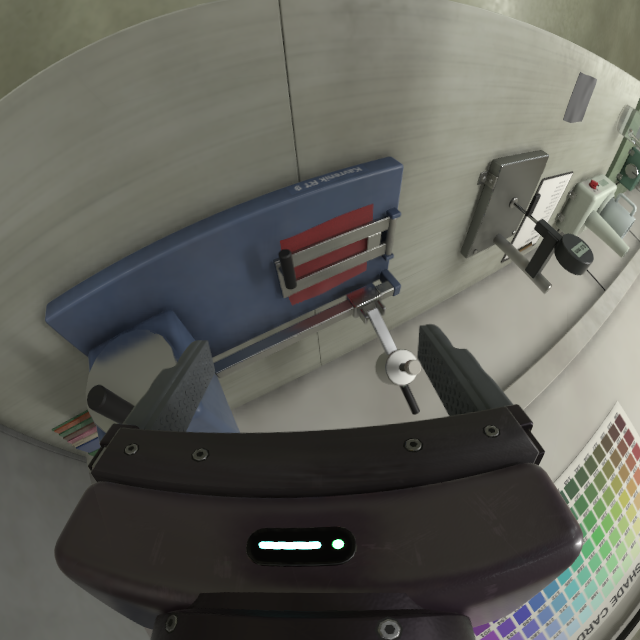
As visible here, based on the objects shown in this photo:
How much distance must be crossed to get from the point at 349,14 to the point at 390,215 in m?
0.255

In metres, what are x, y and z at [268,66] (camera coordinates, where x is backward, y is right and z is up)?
(-0.213, -0.046, 0.224)

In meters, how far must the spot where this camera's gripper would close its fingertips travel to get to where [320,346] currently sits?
0.516

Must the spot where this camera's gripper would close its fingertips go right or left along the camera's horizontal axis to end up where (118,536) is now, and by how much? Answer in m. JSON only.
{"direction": "left", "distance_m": 0.037}

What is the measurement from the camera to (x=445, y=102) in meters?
0.322

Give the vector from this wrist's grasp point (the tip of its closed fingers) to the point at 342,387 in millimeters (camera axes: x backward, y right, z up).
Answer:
(-568, 56, -144)

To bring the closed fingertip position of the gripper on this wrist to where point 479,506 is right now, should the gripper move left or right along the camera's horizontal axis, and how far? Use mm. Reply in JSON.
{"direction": "right", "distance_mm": 34}

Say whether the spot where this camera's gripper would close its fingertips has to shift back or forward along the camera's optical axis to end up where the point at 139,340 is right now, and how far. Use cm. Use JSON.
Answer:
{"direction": "forward", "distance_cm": 13.3}

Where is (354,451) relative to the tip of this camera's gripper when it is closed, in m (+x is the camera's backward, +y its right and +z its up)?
(0.096, 0.011, -0.014)

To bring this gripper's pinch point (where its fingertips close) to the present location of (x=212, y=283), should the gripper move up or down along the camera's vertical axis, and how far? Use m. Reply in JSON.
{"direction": "up", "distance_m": 0.058}

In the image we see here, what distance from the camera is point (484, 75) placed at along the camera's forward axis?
0.990 ft

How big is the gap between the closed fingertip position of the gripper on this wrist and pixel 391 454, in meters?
0.101

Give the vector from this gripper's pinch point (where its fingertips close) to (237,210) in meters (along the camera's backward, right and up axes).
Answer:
(-0.146, -0.083, 0.130)

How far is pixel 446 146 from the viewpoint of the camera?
1.273 feet

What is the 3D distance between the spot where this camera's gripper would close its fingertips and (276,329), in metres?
0.387

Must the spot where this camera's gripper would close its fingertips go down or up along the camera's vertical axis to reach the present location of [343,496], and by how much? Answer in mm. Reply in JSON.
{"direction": "down", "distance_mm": 20}

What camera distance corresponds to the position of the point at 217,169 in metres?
0.275

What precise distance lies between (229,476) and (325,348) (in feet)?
2.090

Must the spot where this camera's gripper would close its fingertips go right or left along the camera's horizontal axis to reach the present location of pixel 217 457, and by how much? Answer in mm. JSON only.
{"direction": "left", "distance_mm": 21}

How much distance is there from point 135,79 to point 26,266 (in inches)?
8.41
